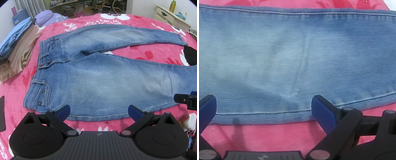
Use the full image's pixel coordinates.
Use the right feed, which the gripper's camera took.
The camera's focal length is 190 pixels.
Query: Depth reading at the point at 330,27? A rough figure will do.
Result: about 10 inches
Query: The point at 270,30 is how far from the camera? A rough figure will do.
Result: about 10 inches
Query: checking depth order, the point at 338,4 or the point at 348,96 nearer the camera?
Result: the point at 348,96
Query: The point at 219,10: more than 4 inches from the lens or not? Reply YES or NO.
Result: YES
